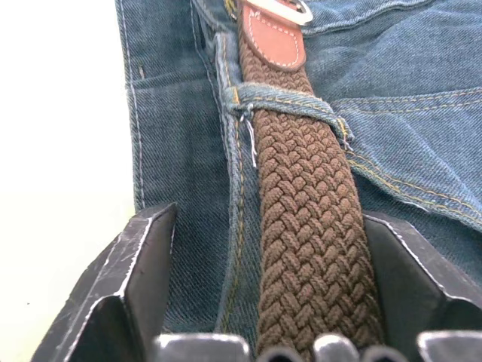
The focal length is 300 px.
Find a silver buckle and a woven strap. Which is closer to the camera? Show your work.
Silver buckle: at (302, 16), depth ≈ 13.5 cm
Woven strap: at (318, 290), depth ≈ 7.4 cm
Depths: 7.4 < 13.5
Answer: woven strap
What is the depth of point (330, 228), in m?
0.08
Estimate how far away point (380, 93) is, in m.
0.13
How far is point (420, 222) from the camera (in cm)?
10.4
